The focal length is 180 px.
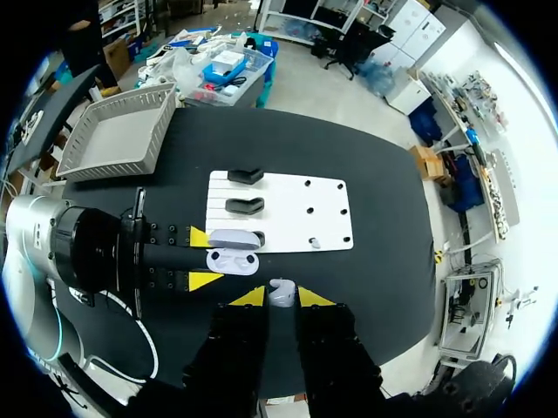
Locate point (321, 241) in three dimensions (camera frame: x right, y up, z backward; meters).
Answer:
(0.077, -0.046, -0.364)

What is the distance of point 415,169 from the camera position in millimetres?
536

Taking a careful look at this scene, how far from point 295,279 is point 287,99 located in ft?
5.570

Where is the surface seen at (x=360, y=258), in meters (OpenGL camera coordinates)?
(0.176, -0.090, -0.386)

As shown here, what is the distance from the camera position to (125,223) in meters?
0.129

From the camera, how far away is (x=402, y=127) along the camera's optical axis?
6.259 feet

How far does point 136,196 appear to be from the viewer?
142 mm

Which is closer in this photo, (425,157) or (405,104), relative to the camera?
(425,157)

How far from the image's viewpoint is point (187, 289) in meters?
0.146

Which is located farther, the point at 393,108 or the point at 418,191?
the point at 393,108

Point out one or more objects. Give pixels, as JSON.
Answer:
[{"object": "small white earbud", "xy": [282, 290]}]

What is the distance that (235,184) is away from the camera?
0.349 m

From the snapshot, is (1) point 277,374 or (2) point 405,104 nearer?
(1) point 277,374

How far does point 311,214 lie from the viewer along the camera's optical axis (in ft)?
1.221

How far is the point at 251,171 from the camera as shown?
0.336 metres

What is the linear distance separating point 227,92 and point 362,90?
2309mm

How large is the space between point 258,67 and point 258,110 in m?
0.409

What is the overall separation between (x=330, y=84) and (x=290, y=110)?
0.895 m
